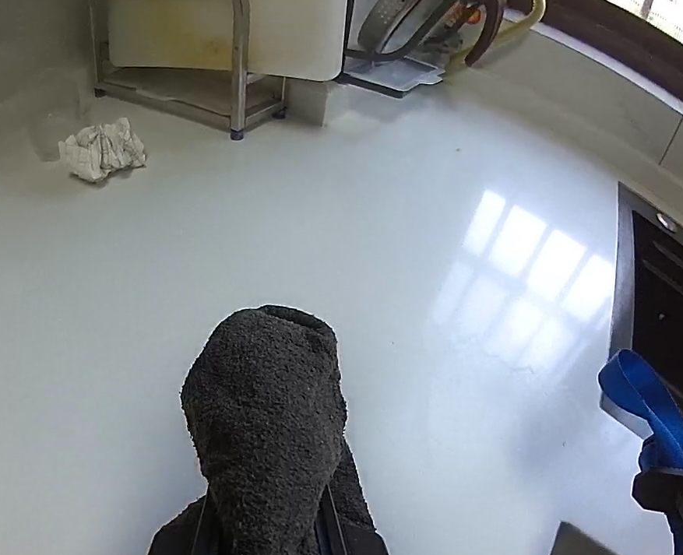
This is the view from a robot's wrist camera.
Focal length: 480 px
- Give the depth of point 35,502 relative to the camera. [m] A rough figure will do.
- 0.17 meters.
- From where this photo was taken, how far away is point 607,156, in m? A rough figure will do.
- It's about 0.63 meters away.
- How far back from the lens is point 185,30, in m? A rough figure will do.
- Roughly 0.40 meters.
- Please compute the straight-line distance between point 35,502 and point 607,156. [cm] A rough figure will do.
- Looks like 77 centimeters.
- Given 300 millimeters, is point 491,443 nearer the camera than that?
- Yes
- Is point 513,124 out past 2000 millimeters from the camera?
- No
